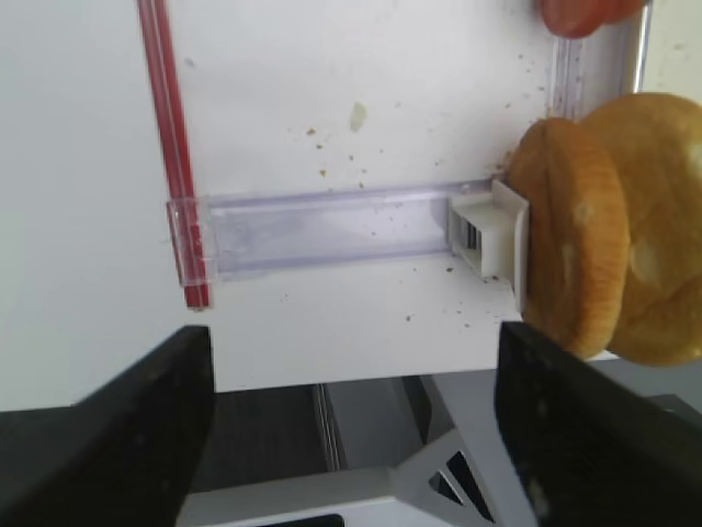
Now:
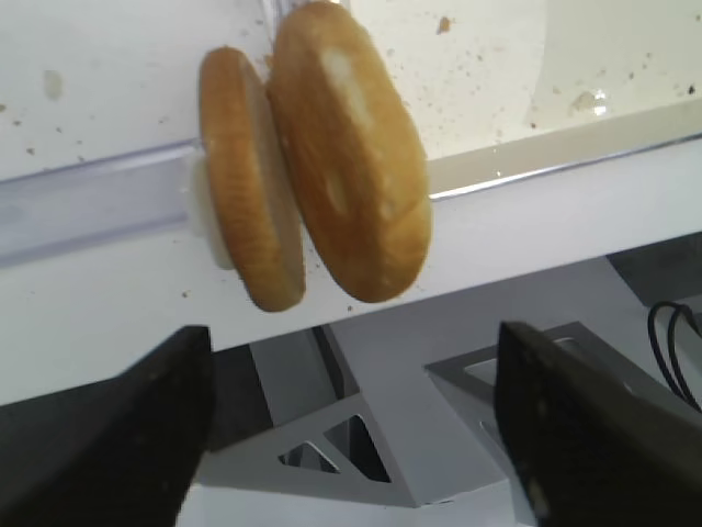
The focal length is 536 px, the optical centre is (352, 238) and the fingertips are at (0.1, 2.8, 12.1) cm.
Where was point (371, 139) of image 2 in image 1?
out of view
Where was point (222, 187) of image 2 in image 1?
[599, 251]
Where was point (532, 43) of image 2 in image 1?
out of view
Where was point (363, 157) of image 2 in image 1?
out of view
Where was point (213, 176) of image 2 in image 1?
[591, 238]
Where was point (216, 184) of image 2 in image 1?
[594, 247]
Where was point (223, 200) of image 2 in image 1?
[597, 262]
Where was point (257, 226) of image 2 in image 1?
[616, 290]
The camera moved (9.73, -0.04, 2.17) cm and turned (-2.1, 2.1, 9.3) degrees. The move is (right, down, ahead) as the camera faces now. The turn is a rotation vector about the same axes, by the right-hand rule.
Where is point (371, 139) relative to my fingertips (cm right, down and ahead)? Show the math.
Match in image 1: out of view, so can't triangulate
Estimated depth ≈ 13.5 cm
Right of the camera = (x − centre x) × depth ÷ focal length = (371 − 352) × 13.5 ÷ 536 = 0.5 cm
Down from the camera = (y − centre y) × depth ÷ focal length = (139 − 238) × 13.5 ÷ 536 = -2.5 cm
From the fingertips = (right, down, depth) − fingertips = (0.5, -2.5, 13.5) − (0.1, 2.8, 12.1) = (0.4, -5.3, 1.4) cm
Between the fingers? no
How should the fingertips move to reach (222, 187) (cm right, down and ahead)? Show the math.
Match in image 1: (599, 251)
Lens distortion: small
Corrected for the turn = (599, 251) rotated by (2.1, -2.1, -9.3) degrees = (573, 193)
Parallax in x = 573 − 222 = 351 px
Pixels from centre = 573 − 352 = 221 px
Depth = (focal length × move right − pixels from centre × move ahead) ÷ parallax = (536 × 9.73 − 221 × 2.17) ÷ 351 = (5215.28 − 479.57) ÷ 351 = 4735.71 ÷ 351 = 13.5 cm
Right of the camera = (x − centre x) × depth ÷ focal length = (222 − 352) × 13.5 ÷ 536 = -3.3 cm
Down from the camera = (y − centre y) × depth ÷ focal length = (187 − 238) × 13.5 ÷ 536 = -1.3 cm
From the fingertips = (right, down, depth) − fingertips = (-3.3, -1.3, 13.5) − (0.1, 2.8, 12.1) = (-3.4, -4.1, 1.4) cm
Between the fingers? no
